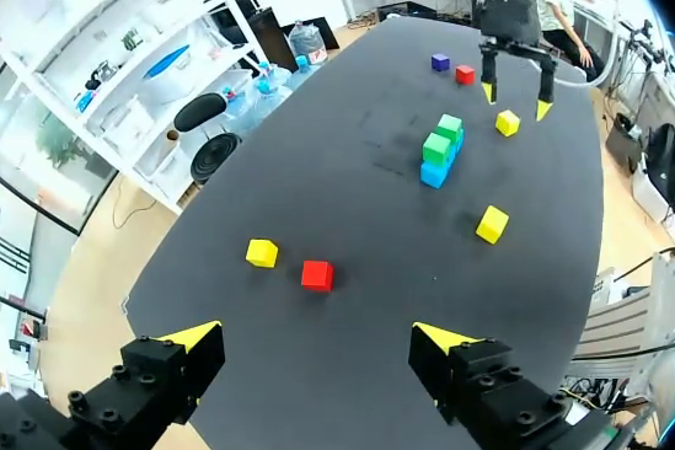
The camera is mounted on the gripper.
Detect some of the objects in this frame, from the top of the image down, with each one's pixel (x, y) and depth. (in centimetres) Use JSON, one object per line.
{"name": "clear plastic water jug", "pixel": [306, 41], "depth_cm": 166.8}
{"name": "white shelf", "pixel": [229, 57], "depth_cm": 130.6}
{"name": "purple cube", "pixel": [440, 62], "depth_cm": 42.1}
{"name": "clear plastic water jug", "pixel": [305, 70], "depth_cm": 123.2}
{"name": "red cube", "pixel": [465, 74], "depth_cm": 38.3}
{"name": "yellow cube", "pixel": [508, 122], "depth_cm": 30.7}
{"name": "green cube", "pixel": [449, 127], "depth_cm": 30.1}
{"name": "green cube", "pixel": [435, 148], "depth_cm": 29.5}
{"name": "black stool", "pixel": [214, 151], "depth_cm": 121.4}
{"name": "blue cube", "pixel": [432, 175], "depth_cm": 32.1}
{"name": "yellow cube", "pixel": [493, 221], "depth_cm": 25.9}
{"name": "yellow cube", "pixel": [260, 252], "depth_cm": 34.2}
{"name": "red cube", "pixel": [316, 276], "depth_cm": 30.4}

